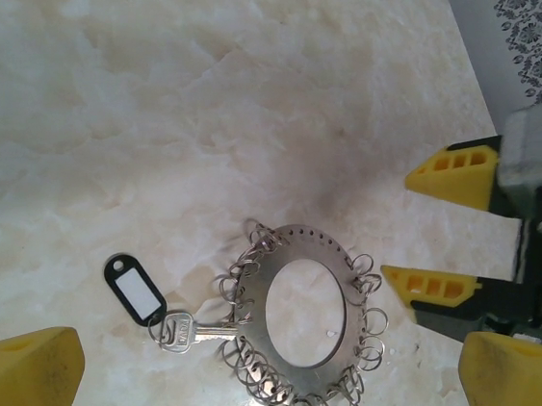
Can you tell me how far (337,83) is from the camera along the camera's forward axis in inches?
15.64

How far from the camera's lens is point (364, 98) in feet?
1.379

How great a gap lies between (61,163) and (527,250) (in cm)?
26.6

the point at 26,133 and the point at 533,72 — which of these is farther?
the point at 533,72

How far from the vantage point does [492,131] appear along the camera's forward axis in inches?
24.08

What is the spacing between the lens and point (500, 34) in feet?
2.118

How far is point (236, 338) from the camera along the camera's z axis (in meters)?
0.262

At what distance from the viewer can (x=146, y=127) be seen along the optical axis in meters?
0.260

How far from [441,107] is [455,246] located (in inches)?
7.69

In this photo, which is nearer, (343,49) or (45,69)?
(45,69)

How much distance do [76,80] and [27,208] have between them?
0.286ft

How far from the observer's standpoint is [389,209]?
0.402m

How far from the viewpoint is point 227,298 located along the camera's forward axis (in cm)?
26.6

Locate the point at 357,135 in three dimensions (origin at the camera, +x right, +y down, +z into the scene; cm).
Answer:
(9.0, -7.1, 39.8)

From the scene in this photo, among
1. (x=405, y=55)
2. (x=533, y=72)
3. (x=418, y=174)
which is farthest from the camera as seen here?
(x=533, y=72)

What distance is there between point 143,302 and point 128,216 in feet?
0.178

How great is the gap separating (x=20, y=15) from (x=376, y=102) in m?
0.341

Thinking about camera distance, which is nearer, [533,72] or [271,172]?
[271,172]

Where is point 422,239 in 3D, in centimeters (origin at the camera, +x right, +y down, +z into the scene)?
(17.0, 4.1, 42.6)

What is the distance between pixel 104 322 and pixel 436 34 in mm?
590

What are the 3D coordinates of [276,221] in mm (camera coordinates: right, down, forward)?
(5, 15, 308)

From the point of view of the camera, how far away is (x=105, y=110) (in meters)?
0.245

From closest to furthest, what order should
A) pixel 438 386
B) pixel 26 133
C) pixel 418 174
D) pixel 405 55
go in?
pixel 26 133 < pixel 418 174 < pixel 438 386 < pixel 405 55
